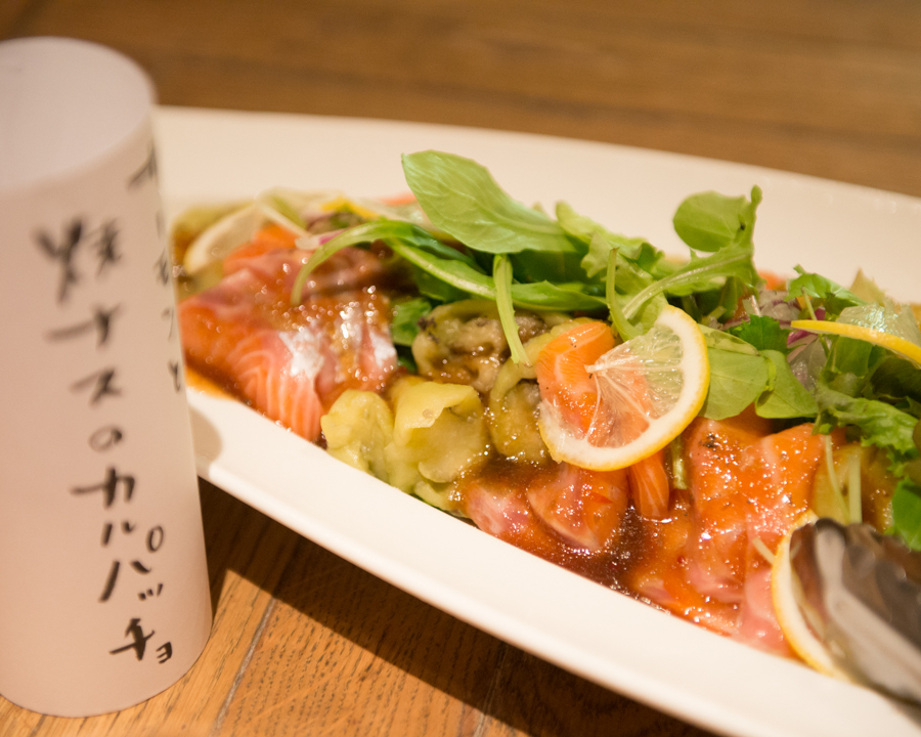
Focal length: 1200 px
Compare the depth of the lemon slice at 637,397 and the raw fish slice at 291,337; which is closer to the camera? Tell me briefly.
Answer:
Closer: the lemon slice
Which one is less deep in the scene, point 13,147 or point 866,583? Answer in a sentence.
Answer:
Point 13,147 is the nearer one.
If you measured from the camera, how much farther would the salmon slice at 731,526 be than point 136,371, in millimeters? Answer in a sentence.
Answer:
My estimate is 61 millimeters.
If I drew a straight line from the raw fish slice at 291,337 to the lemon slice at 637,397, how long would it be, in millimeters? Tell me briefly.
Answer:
Best guess: 110 millimeters.
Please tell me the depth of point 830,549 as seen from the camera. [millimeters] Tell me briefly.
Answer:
Roughly 275 millimeters from the viewpoint.
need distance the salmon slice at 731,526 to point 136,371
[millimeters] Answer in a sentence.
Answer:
I'd say 154 millimeters.
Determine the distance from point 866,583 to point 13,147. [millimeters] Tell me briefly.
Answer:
roughly 200 millimeters
